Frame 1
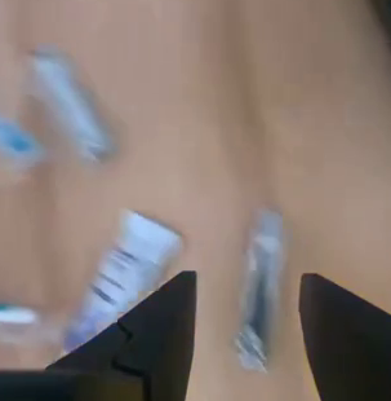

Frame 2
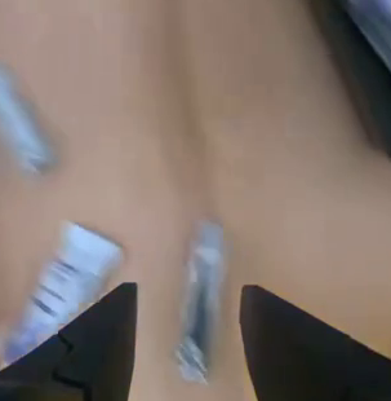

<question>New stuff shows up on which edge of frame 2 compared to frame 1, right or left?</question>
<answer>Right</answer>
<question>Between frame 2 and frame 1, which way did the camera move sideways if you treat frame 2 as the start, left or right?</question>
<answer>Left</answer>
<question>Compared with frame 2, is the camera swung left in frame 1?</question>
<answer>Yes</answer>
